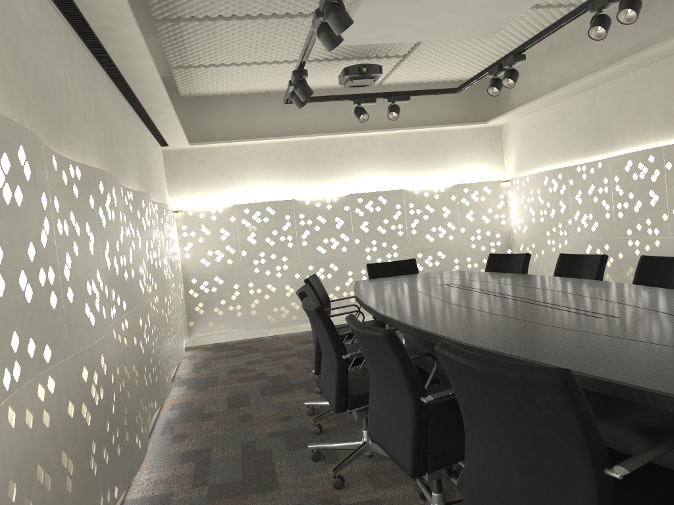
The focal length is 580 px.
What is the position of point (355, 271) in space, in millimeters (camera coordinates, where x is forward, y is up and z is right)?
(6182, -199, 199)

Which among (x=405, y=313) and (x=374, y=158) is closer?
(x=405, y=313)

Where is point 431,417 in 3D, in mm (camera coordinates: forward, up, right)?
(1996, -566, 323)

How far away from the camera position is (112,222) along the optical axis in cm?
261

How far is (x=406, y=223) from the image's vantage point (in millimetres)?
6268

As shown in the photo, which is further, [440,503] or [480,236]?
[480,236]

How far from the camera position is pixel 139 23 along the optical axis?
419cm

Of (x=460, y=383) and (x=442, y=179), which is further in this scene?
(x=442, y=179)

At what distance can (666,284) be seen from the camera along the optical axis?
2905mm

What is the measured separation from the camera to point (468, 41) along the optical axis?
4.83 meters

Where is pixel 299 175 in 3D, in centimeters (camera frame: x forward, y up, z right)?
(619, 82, -39)

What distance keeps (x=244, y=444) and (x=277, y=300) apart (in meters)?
3.06

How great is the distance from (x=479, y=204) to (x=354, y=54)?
7.83 feet

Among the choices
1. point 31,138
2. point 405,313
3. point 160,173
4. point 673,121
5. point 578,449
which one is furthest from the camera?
point 160,173

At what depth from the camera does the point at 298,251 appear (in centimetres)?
606

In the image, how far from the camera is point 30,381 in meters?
1.48

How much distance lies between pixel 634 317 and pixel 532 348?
0.53 m

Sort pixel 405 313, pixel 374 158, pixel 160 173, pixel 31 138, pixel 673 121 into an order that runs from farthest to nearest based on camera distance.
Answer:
pixel 374 158 → pixel 160 173 → pixel 673 121 → pixel 405 313 → pixel 31 138

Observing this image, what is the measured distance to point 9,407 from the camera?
1429mm

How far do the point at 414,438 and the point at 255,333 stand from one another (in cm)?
458

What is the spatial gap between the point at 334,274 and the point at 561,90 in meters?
2.78

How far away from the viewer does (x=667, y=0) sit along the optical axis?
159 inches

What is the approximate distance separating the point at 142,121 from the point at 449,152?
11.2 feet
